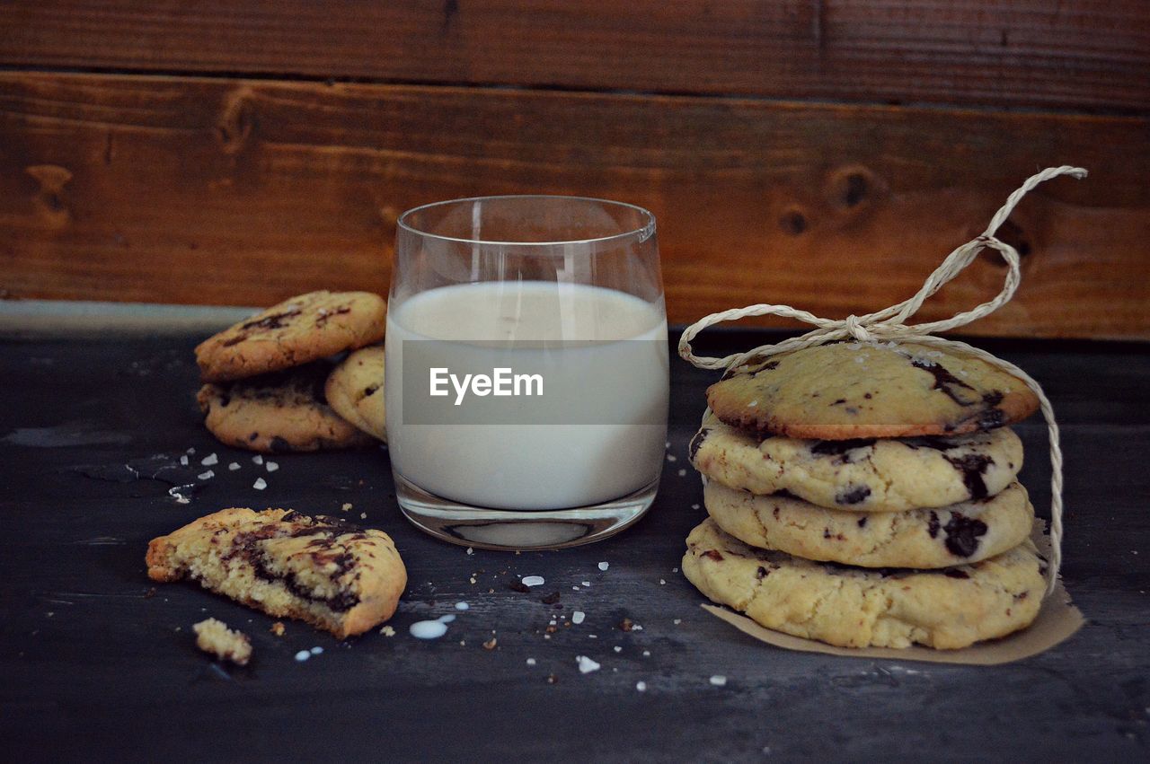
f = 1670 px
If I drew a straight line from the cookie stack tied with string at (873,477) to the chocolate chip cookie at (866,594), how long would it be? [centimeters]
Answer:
About 3.0 centimeters.
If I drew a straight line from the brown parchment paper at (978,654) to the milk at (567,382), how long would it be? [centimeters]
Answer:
About 12.7 centimeters.
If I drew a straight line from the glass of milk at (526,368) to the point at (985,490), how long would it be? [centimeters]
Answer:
About 12.2 centimeters.
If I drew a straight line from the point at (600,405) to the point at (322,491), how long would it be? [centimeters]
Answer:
About 10.3 centimeters.
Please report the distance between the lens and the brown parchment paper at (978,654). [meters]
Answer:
About 0.408 meters.
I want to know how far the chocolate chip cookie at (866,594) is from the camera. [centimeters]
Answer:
About 41.2 centimeters.
